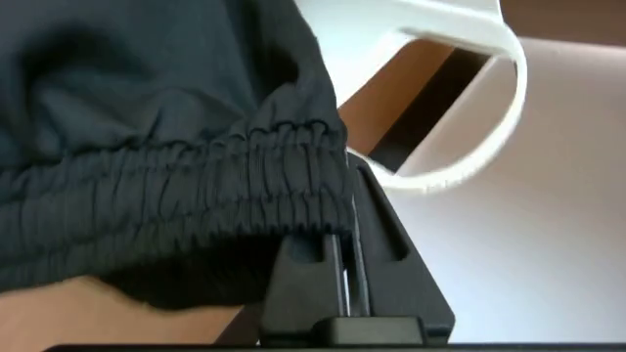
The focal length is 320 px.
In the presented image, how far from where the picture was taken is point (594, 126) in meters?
0.505

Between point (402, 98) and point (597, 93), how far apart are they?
332 millimetres

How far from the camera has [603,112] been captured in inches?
19.99

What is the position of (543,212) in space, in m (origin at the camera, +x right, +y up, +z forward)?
(0.357, -0.055, 0.485)

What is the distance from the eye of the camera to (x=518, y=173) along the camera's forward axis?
1.746ft

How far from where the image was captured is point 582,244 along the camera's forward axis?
438mm

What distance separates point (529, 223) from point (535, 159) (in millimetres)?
115

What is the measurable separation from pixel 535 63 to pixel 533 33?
0.059 meters

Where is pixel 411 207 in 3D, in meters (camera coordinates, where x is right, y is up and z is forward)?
(0.188, -0.059, 0.598)

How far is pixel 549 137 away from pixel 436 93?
0.232 metres

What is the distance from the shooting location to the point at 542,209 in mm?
486

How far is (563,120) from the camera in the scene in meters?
0.534

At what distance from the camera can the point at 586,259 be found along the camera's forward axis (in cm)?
42.7

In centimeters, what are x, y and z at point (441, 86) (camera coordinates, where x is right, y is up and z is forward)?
(28.2, 19.7, 68.7)

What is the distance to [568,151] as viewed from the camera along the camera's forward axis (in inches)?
19.99

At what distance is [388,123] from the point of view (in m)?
0.709
